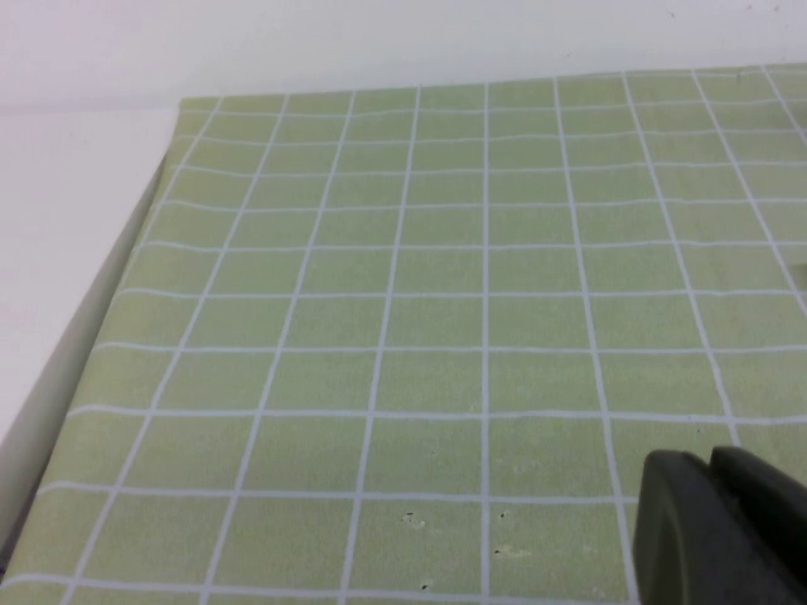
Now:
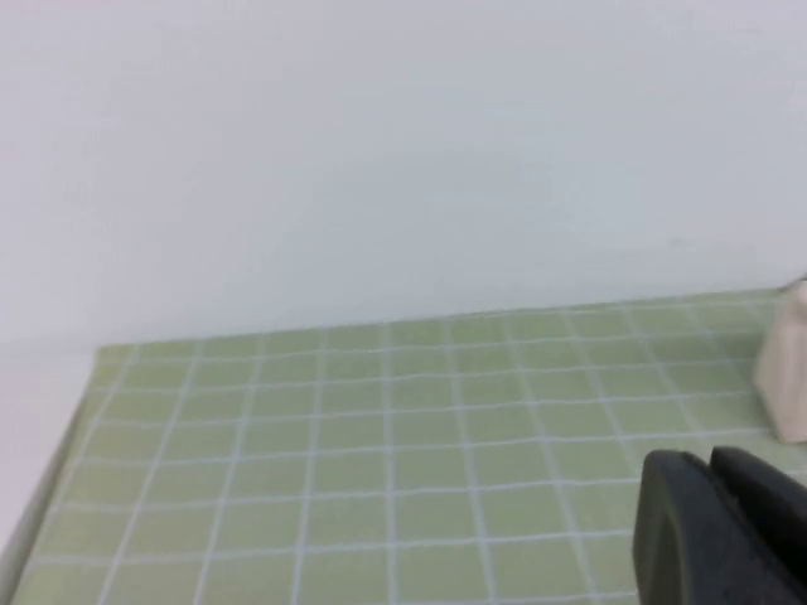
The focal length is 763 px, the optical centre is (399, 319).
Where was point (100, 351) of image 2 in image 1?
[185, 102]
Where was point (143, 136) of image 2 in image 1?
out of view
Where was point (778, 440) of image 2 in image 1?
out of view
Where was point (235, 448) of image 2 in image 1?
[322, 199]
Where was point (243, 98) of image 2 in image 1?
out of view
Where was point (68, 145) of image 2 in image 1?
out of view
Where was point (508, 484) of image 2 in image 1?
[617, 244]
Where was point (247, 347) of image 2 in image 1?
[336, 104]
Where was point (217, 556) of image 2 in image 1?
[305, 295]
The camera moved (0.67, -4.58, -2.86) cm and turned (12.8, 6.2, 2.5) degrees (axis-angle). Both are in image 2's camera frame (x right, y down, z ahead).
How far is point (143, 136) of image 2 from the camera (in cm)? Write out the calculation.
In image 1: out of view, so can't triangulate
Estimated depth ≈ 50.4 cm
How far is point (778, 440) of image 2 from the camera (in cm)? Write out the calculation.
In image 1: out of view, so can't triangulate
Estimated depth ≈ 45.4 cm
